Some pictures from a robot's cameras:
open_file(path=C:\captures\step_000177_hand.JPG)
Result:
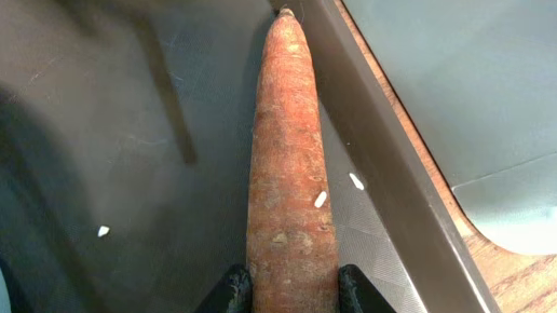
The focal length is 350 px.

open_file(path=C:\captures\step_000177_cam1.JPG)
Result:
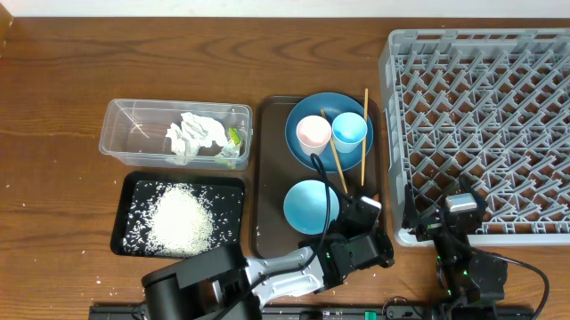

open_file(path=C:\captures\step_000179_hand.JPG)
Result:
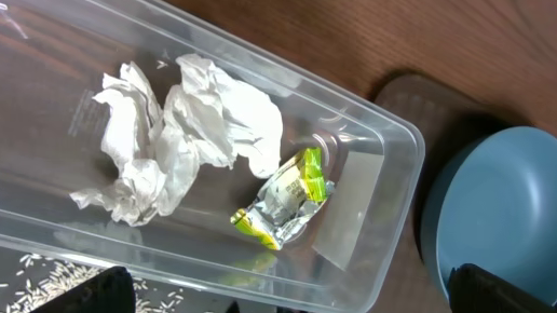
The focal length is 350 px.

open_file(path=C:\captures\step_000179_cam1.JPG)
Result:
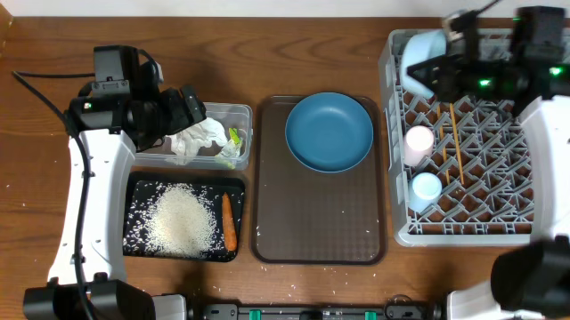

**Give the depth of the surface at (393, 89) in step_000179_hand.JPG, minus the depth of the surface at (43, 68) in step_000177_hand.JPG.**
21.5 cm

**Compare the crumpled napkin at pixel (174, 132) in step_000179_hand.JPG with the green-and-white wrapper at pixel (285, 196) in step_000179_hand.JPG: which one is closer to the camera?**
the crumpled napkin

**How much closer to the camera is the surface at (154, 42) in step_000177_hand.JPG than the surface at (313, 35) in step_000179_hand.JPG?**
18.6 cm

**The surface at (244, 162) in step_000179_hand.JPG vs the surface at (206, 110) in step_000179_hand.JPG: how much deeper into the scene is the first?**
6.4 cm

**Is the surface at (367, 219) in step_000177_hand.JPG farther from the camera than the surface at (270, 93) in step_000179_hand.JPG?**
no

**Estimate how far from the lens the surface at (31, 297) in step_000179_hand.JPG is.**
24.5 cm

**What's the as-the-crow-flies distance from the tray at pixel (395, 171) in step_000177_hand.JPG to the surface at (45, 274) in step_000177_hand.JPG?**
10.6 cm

